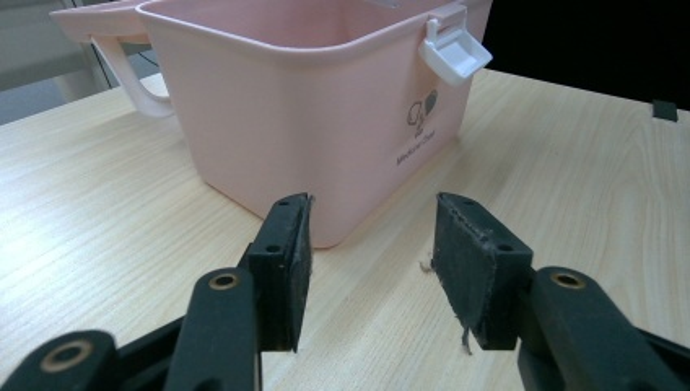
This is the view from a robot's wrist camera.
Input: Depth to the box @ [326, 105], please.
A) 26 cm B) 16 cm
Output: B
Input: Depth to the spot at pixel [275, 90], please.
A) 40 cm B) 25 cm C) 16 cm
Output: C
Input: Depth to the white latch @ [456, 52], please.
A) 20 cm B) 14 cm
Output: A
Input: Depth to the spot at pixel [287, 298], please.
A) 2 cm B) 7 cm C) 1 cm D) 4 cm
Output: B
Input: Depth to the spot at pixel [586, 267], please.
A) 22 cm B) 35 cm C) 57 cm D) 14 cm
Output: A
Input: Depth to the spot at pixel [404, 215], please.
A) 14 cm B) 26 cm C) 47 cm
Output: B
